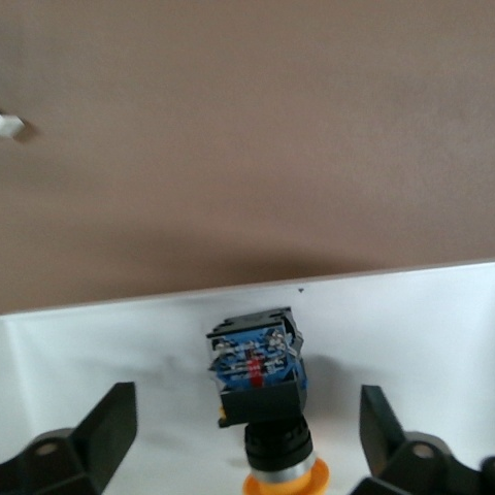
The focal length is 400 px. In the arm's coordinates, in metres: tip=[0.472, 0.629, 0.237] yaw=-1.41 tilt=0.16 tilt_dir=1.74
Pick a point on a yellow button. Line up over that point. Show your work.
Yellow button: at (260, 382)
Going straight down, the gripper lands at: (257, 380)
Error right in the image ≈ 0.002 m
Error up in the image ≈ -0.001 m
Image right, in the arm's axes = (cos(yaw), sin(yaw)) = (cos(-1.41), sin(-1.41)) = (0.160, -0.987)
Image up, in the arm's axes = (-sin(yaw), cos(yaw)) = (0.987, 0.160)
Move = error right * image right + error up * image up = 0.002 * (0.160, -0.987) + (-0.001) * (0.987, 0.160) = (-0.001, -0.002) m
Goal = tip + move = (0.472, 0.629) + (-0.001, -0.002) = (0.471, 0.627) m
Length of the move = sqrt((-0.001)^2 + (-0.002)^2) = 0.002 m
Lined up before moving (within 0.02 m)? 0.002 < 0.02, so yes
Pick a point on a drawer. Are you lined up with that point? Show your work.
Drawer: at (409, 276)
Going straight down, the gripper lands at: (257, 380)
Error right in the image ≈ 0.068 m
Error up in the image ≈ 0.044 m
Image right, in the arm's axes = (cos(yaw), sin(yaw)) = (cos(-1.41), sin(-1.41)) = (0.160, -0.987)
Image up, in the arm's axes = (-sin(yaw), cos(yaw)) = (0.987, 0.160)
Move = error right * image right + error up * image up = 0.068 * (0.160, -0.987) + 0.044 * (0.987, 0.160) = (0.054, -0.060) m
Goal = tip + move = (0.472, 0.629) + (0.054, -0.060) = (0.526, 0.569) m
Length of the move = sqrt(0.054^2 + (-0.060)^2) = 0.081 m
Lined up (within 0.02 m)? 0.081 >= 0.02, so no
